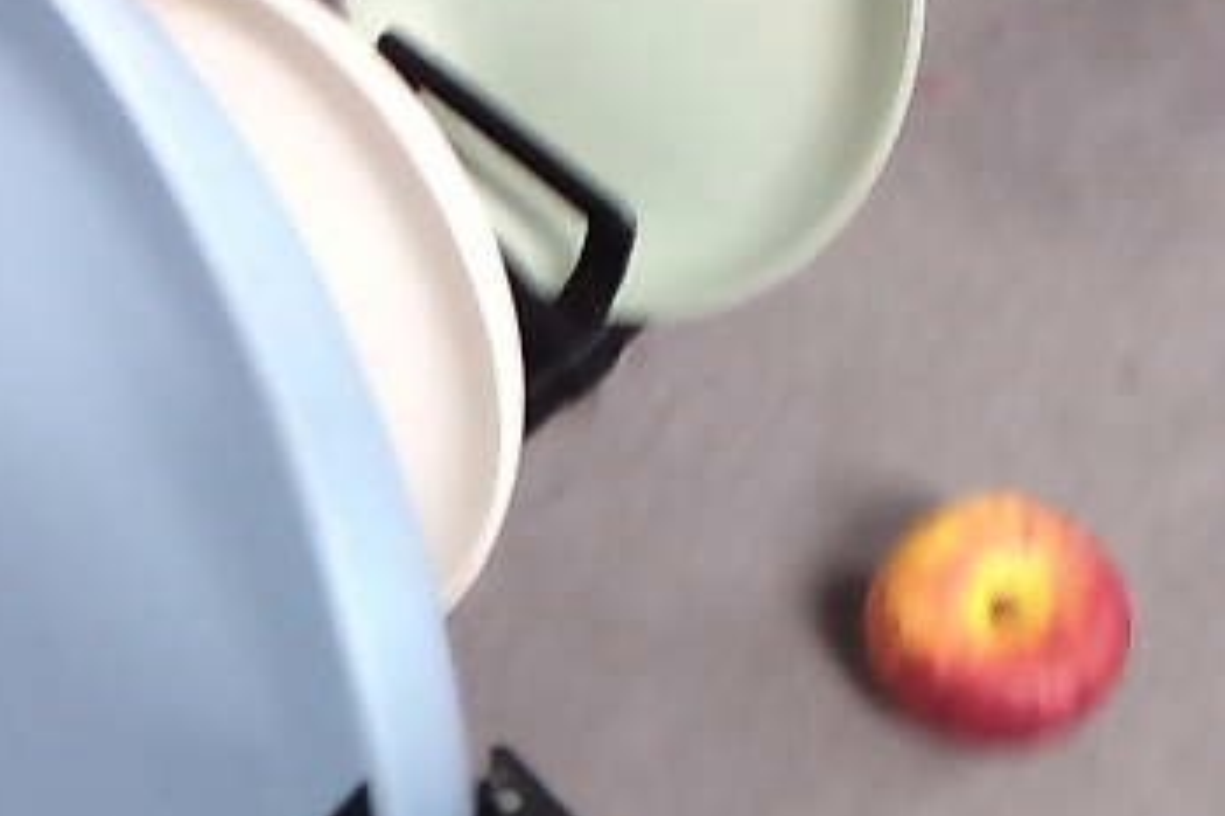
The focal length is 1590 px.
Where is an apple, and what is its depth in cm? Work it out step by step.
Position in the image: (995, 604)
Edge pixels: (943, 731), (1052, 512)
Apparent size = sqrt((1052 - 943)^2 + (731 - 512)^2) = 245 px
True size ≈ 7.5 cm
Depth = focal length * true size / apparent size = 1590 * 7.5 / 245 = 48.7 cm
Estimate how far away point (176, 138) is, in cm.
10.9
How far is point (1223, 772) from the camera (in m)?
0.489
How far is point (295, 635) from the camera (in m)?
0.135
